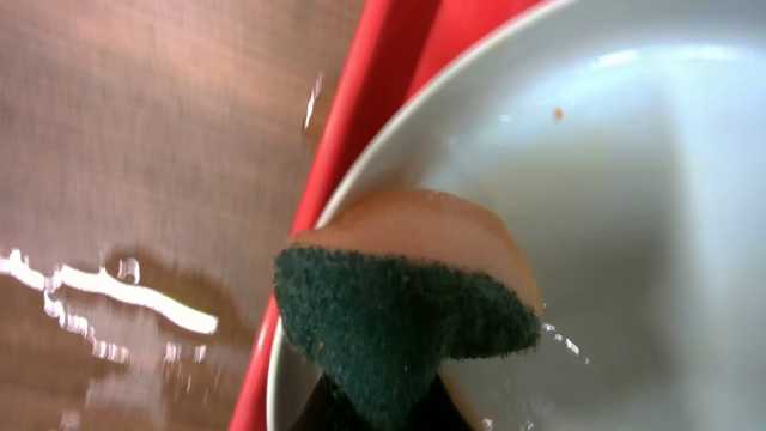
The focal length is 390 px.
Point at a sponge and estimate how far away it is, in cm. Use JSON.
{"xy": [400, 299], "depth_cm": 6.3}
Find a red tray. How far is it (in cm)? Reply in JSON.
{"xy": [413, 34], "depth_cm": 8.3}
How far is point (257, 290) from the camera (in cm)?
9.8
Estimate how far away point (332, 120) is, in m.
0.082
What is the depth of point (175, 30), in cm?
8.4
